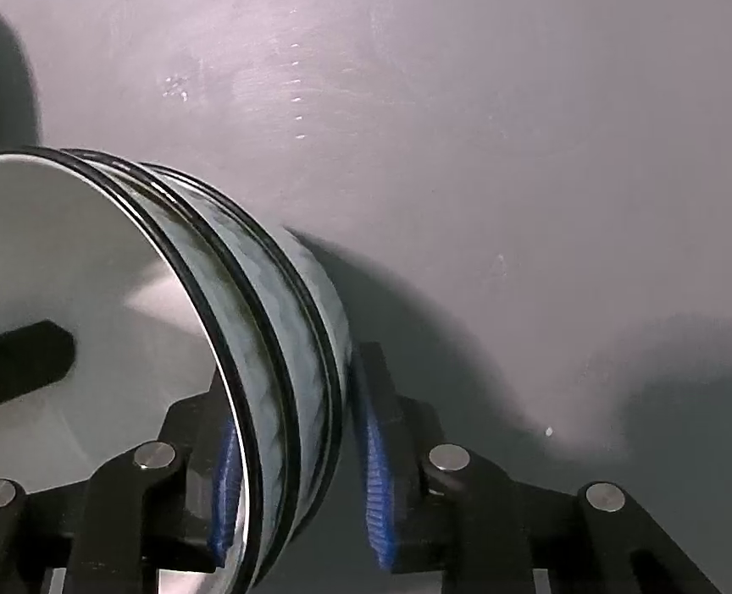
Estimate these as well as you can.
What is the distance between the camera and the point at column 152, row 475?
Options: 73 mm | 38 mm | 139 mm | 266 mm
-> 73 mm
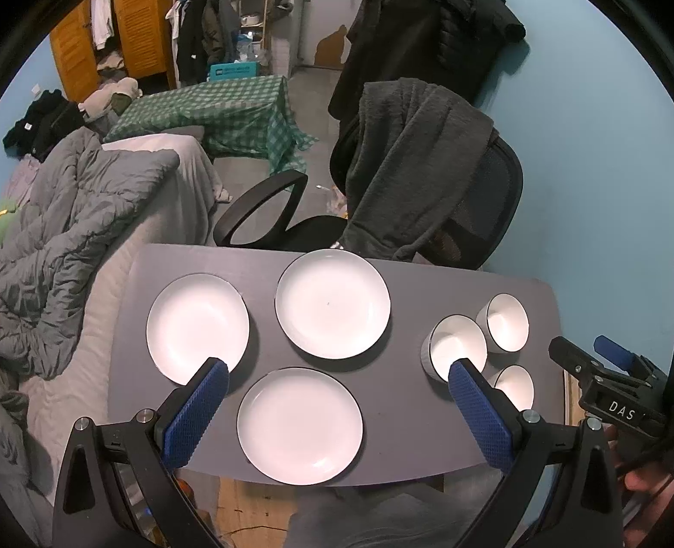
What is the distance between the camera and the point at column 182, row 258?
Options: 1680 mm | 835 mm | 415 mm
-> 415 mm
